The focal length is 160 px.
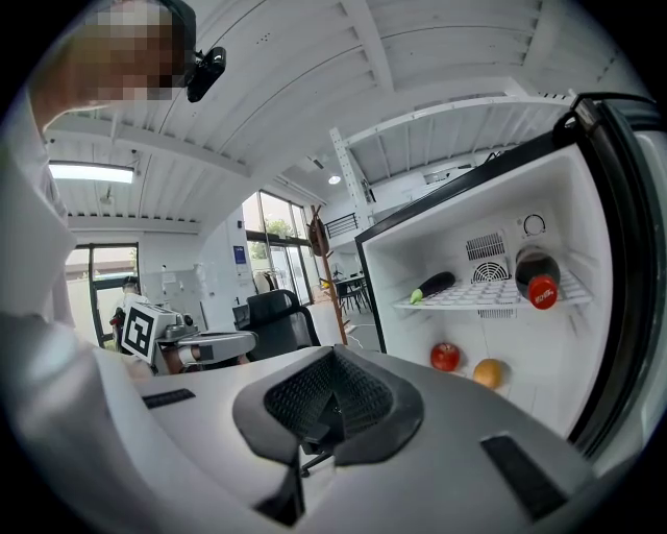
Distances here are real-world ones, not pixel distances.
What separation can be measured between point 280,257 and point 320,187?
10.136ft

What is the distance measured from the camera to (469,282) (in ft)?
1.04

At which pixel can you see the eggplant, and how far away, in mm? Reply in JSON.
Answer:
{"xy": [436, 284], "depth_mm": 330}

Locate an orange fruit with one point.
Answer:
[486, 371]

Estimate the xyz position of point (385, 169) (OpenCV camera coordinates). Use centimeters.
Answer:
(38.3, -74.0, 104.0)

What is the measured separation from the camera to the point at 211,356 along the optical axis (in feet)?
0.49

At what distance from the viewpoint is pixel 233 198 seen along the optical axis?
2061 mm

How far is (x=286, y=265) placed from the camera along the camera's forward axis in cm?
512.3

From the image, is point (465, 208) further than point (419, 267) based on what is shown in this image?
No

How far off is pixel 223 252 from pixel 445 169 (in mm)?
7105

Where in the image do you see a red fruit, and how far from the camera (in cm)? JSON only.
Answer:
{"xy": [444, 356], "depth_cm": 34.6}

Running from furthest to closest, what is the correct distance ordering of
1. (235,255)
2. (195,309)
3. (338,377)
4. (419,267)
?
1. (235,255)
2. (195,309)
3. (419,267)
4. (338,377)

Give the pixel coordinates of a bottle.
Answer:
[537,276]

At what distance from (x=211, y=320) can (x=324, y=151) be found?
4940mm

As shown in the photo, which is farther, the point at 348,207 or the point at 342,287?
the point at 348,207

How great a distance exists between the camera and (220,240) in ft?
9.93

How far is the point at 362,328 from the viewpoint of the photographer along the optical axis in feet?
7.90

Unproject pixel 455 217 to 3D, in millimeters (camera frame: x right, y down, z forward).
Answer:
(220, -91, 236)

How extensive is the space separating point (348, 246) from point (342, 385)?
6.38 m

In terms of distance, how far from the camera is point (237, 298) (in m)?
3.09

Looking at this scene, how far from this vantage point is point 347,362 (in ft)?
0.29
